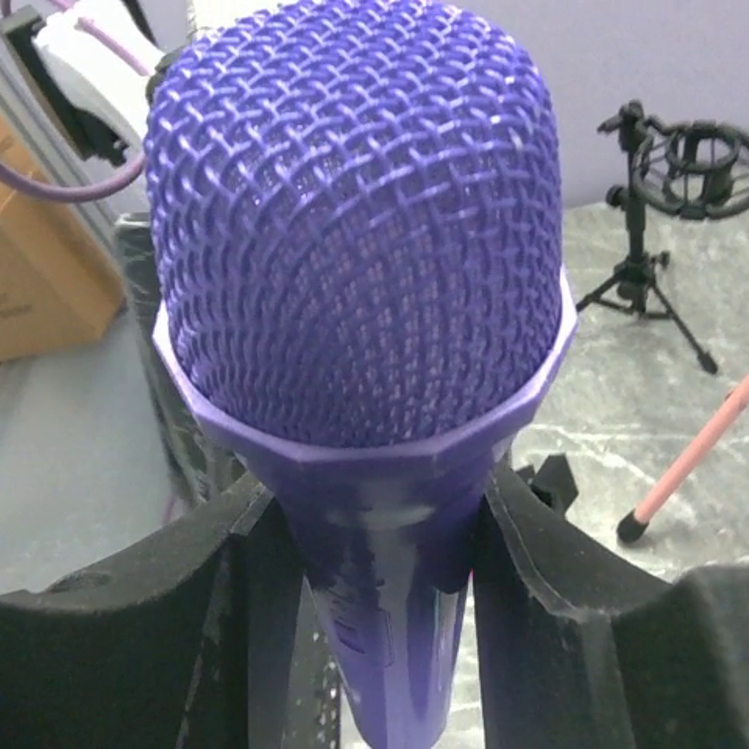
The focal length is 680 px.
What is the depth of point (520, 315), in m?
0.073
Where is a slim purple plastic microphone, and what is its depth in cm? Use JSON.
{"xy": [364, 326], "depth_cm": 6.6}
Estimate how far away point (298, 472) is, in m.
0.079
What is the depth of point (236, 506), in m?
0.103
